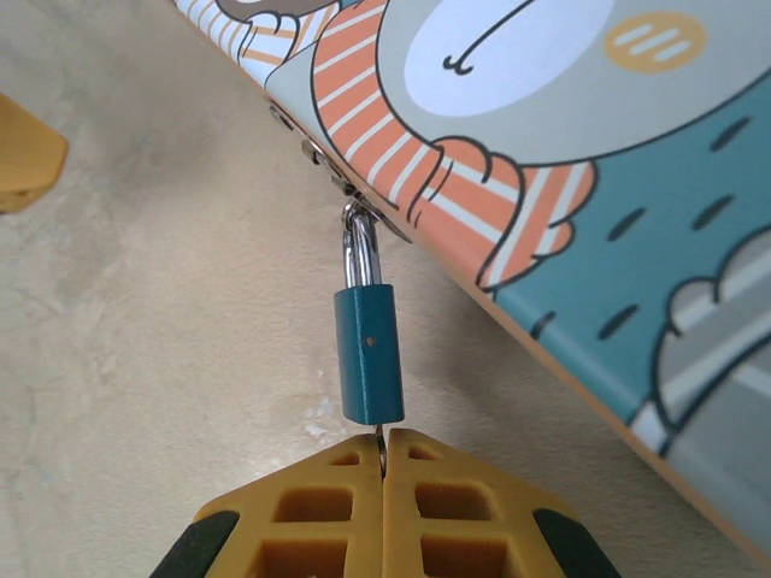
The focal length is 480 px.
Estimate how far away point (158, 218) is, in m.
0.194
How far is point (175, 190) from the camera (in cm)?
19.6
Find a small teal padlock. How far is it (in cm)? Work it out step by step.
Location: (365, 310)
Opposite edges: (354, 200), (375, 424)
Size in pixels = sqrt((375 - 354)^2 + (424 - 200)^2) = 225 px
True size: about 4.2 cm
Distance from the camera = focal length * true size / size in pixels = 480 * 4.2 / 225 = 9.0 cm
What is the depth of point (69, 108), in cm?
27.4
